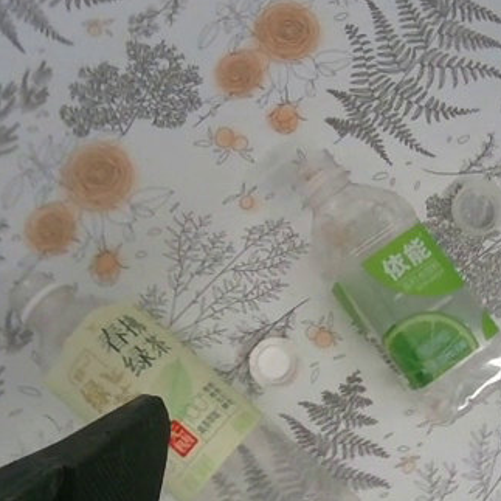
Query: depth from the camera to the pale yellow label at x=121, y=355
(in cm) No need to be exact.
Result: 30 centimetres
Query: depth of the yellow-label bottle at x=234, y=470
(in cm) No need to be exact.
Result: 29 centimetres
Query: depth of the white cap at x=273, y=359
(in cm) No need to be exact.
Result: 36 centimetres
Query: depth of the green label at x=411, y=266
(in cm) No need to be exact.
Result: 31 centimetres
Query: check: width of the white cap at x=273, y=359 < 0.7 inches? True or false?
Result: false
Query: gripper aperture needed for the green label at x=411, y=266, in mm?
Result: 35 millimetres
